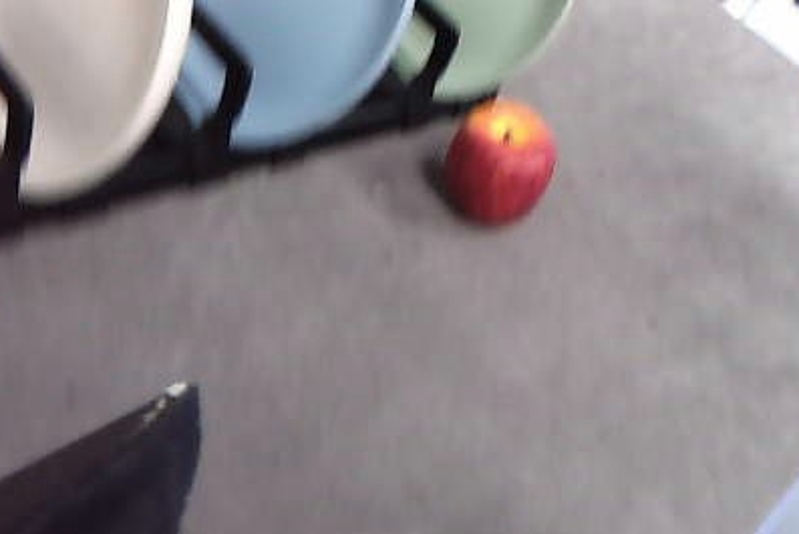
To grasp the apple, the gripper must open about 2.6 in.
